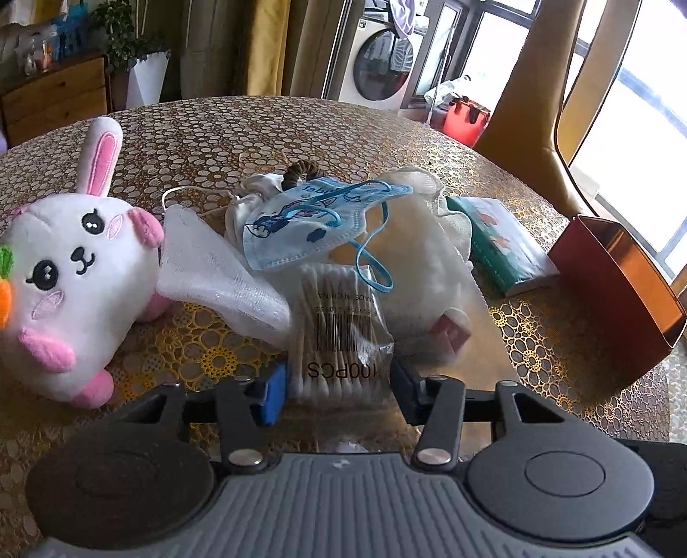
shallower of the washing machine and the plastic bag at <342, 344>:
the plastic bag
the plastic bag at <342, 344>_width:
5 cm
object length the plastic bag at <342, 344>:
7 cm
